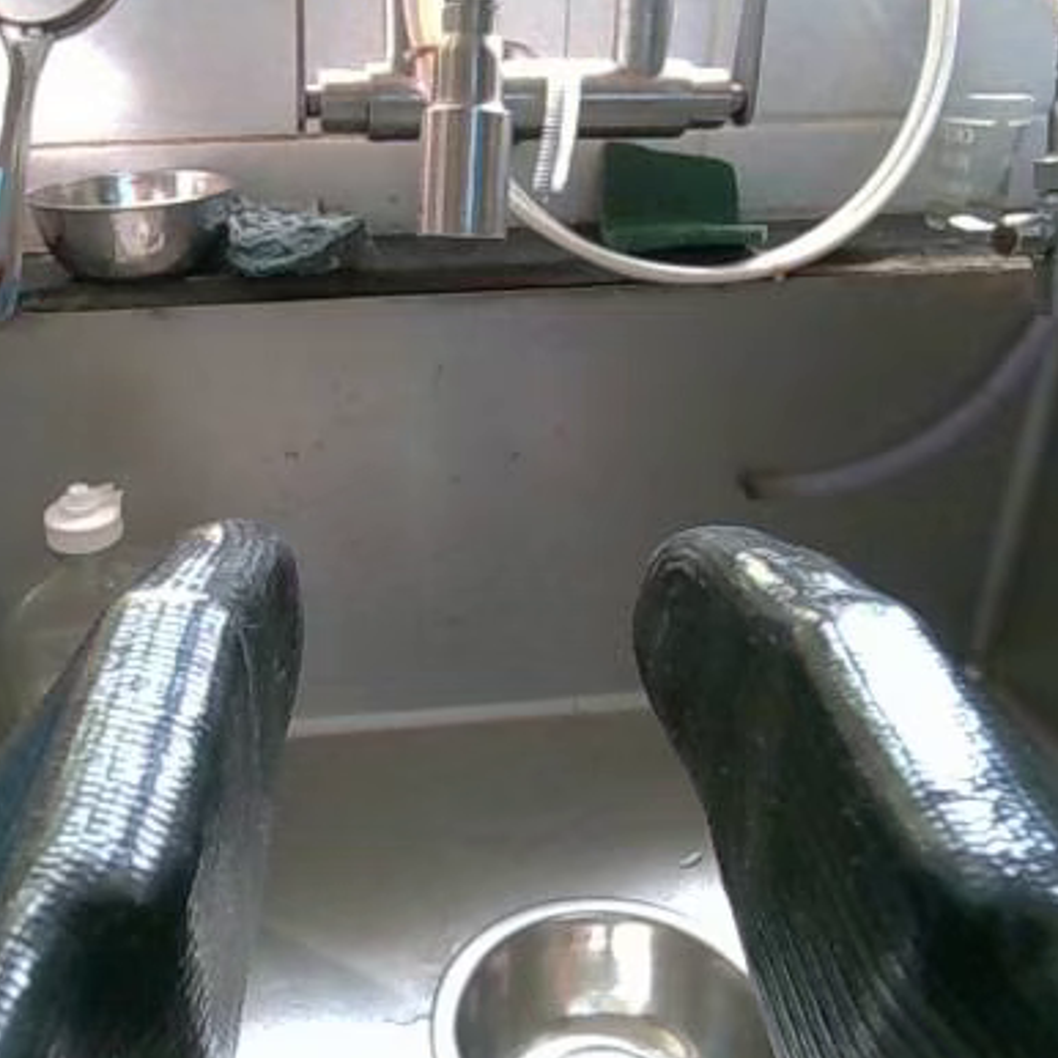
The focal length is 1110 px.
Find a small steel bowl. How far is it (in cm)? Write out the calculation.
Pixel: (116, 223)
Edges: (37, 224), (223, 224)
Span in the image = 223 - 37 = 186 px
True span ≈ 7.3 cm
Distance = focal length * true span / span in the image = 1110 * 7.3 / 186 = 43.6 cm
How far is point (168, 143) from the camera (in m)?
0.474
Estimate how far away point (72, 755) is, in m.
0.061
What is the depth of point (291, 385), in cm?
46.4
